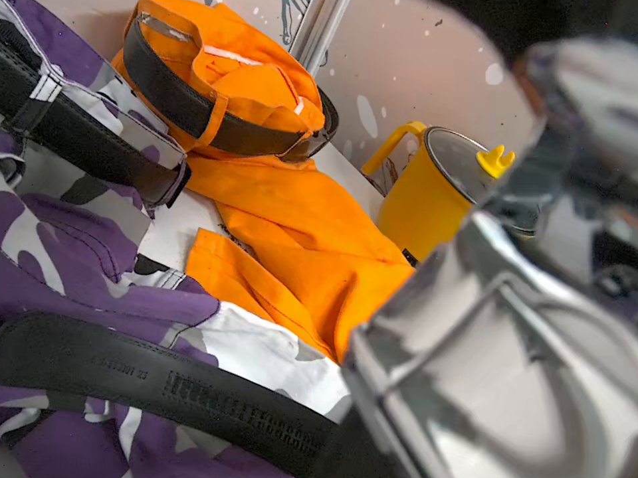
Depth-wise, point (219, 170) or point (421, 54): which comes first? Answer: Point (219, 170)
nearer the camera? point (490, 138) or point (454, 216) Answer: Point (454, 216)
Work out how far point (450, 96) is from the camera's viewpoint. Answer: About 64.0 cm
